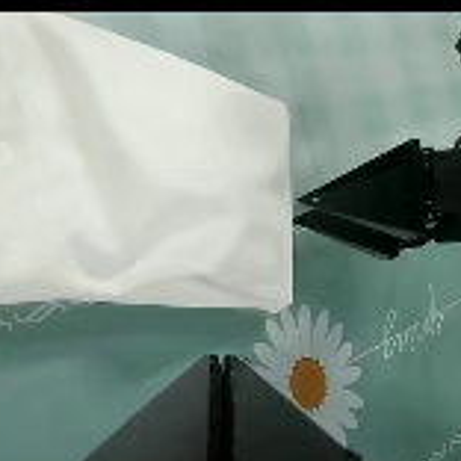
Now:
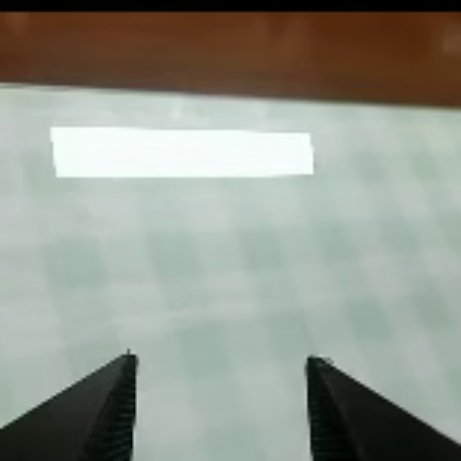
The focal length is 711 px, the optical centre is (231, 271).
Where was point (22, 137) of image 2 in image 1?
out of view
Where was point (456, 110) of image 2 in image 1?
out of view
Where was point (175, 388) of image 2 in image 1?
out of view
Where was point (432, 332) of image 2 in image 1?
[284, 57]
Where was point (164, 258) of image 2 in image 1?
out of view
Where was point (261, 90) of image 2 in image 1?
out of view
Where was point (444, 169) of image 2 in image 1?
out of view
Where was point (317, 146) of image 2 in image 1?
out of view
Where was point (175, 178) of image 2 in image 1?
out of view
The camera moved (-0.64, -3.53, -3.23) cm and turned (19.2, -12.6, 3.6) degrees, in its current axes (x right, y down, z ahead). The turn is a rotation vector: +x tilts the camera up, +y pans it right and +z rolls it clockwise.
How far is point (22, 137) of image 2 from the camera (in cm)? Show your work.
Match in image 1: out of view, so can't triangulate
Depth by eye ≈ 49.2 cm
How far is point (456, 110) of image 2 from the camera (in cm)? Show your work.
Match in image 1: out of view, so can't triangulate
Depth by eye ≈ 75.9 cm
